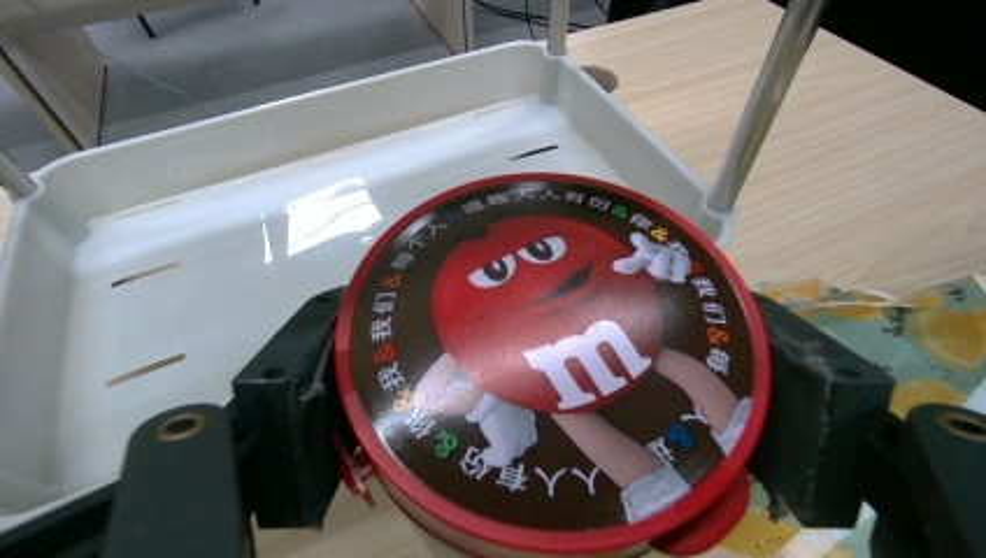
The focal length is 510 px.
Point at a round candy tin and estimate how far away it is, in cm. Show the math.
Pixel: (552, 345)
Opposite edges: (338, 365), (766, 365)
Span in pixels = 766 − 338 = 428 px
True span ≈ 6.4 cm
Distance from the camera = focal length × true span / span in pixels = 510 × 6.4 / 428 = 7.6 cm
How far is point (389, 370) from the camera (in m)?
0.075
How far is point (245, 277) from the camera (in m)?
0.267
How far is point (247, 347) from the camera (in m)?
0.242
